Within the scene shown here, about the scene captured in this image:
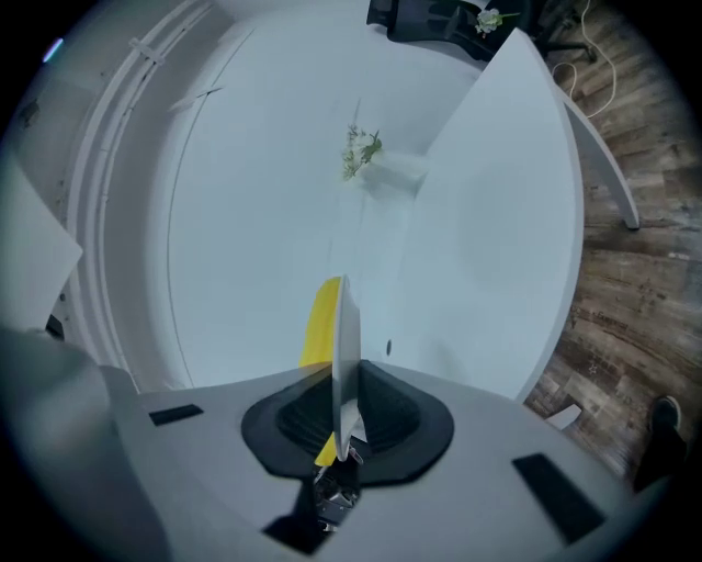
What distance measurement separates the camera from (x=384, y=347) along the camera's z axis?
2.429 feet

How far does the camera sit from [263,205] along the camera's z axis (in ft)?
2.339

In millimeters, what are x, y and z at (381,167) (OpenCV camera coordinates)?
(131, -500, 646)

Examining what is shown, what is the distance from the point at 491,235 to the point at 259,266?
0.888 m

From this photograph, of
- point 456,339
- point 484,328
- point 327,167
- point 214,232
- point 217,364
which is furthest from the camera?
point 217,364

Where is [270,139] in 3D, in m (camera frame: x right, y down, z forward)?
(-0.412, -0.713, 0.643)

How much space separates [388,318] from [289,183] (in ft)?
2.588

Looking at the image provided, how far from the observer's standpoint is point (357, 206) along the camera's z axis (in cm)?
68.8

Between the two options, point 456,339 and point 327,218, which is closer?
point 456,339

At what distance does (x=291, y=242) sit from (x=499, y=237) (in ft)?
2.462

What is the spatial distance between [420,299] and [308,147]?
81.0 centimetres

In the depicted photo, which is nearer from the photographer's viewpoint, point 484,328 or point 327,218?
point 484,328

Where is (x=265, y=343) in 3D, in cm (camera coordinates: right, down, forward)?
(-49.0, 36.0, 85.6)

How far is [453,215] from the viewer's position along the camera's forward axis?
342 millimetres

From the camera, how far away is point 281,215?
0.718 metres

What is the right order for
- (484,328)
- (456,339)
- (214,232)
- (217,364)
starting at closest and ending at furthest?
(484,328) < (456,339) < (214,232) < (217,364)

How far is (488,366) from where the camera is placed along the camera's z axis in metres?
0.171

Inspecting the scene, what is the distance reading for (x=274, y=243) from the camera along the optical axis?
2.447 feet

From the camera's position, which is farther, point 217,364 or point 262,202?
point 217,364

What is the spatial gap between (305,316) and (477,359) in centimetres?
74.3

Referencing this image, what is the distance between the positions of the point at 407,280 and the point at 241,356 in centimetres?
107.4

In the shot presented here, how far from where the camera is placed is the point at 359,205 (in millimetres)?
687

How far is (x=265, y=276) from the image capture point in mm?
781
